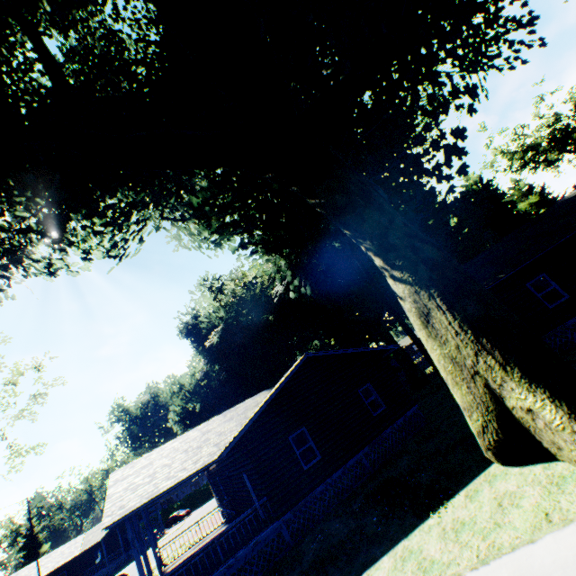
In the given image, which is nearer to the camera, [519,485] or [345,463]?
[519,485]

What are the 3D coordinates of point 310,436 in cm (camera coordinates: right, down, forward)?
(111, 748, 1447)

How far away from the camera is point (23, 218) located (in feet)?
43.1

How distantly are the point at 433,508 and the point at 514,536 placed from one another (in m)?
2.99

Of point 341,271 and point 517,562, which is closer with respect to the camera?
point 517,562

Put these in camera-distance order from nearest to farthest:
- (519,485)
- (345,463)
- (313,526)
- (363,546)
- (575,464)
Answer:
(575,464)
(519,485)
(363,546)
(313,526)
(345,463)

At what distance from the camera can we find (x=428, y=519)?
8086mm

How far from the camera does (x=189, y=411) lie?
32.3 metres

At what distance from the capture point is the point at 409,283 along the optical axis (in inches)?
385

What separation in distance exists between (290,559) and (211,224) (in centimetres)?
1695

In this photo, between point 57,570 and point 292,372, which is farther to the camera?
point 57,570

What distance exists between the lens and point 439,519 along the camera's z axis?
780 cm

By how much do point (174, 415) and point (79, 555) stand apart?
99.5 feet

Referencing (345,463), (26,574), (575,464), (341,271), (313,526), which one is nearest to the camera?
(575,464)

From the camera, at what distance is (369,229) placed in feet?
34.6

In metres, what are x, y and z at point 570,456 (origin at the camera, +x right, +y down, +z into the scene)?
(6.36, 3.80, 6.49)

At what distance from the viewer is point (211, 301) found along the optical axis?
31562mm

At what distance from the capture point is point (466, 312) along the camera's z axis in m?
8.52

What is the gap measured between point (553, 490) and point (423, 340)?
469 cm

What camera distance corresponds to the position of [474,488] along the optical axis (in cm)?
818

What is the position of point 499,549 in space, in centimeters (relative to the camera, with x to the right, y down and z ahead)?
(425, 524, 577)

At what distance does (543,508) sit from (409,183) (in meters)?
17.5

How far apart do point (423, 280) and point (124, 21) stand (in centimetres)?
2223
